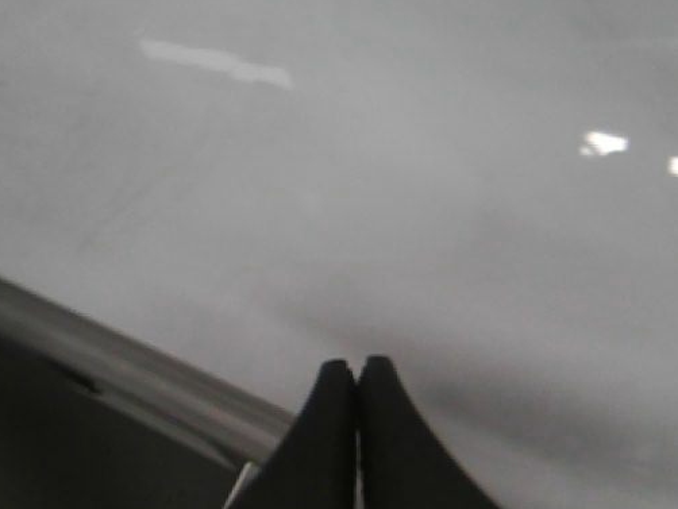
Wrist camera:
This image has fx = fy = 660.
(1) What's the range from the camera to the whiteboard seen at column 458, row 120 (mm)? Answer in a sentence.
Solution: The whiteboard seen at column 458, row 120 is at a depth of 162 millimeters.
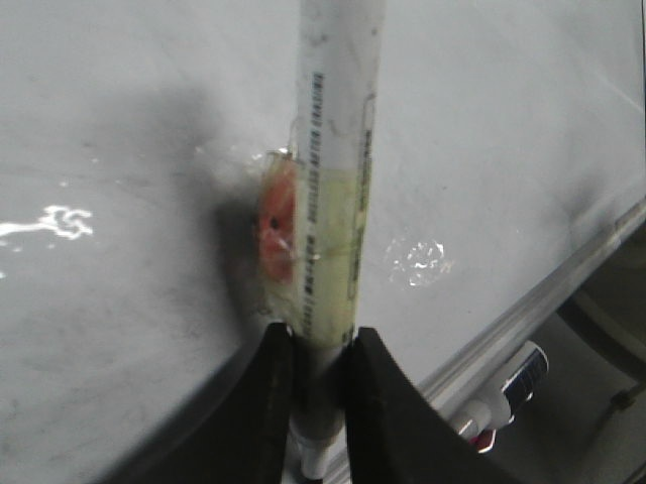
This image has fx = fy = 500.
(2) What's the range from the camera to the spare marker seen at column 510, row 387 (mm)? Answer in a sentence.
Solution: The spare marker seen at column 510, row 387 is at a depth of 395 millimeters.
